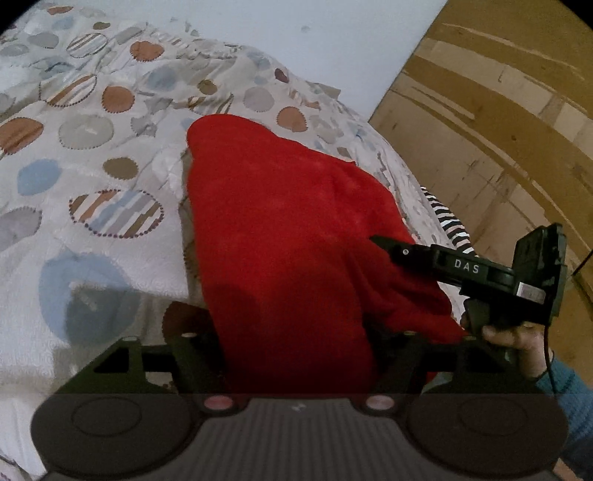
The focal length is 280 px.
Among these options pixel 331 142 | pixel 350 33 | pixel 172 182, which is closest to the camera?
pixel 172 182

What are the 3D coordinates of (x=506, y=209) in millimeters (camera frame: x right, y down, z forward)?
(725, -165, 756)

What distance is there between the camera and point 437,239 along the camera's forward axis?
476 mm

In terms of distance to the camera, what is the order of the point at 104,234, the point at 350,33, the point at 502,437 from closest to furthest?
1. the point at 502,437
2. the point at 104,234
3. the point at 350,33

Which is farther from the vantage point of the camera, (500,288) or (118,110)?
(118,110)

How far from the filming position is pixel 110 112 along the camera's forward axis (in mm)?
236

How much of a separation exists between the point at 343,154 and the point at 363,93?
1.089 meters

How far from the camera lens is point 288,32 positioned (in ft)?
3.163

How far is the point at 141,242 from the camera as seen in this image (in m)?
0.172

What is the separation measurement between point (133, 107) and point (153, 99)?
0.042 metres

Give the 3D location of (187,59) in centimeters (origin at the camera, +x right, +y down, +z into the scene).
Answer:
(-18.0, -31.5, 32.8)

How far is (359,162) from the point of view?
0.532 metres

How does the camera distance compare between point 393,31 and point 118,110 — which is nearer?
point 118,110

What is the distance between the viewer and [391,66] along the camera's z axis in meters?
1.191

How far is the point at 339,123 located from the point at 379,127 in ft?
3.099

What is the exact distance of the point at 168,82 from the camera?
1.039 ft

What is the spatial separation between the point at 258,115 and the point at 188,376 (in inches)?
16.76

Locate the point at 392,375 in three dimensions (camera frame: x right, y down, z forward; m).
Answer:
(0.027, 0.035, 0.073)

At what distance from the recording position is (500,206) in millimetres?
778

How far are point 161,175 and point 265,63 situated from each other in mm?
401

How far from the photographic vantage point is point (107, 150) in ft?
0.689

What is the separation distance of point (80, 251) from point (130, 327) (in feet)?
0.208

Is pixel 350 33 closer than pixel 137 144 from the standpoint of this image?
No
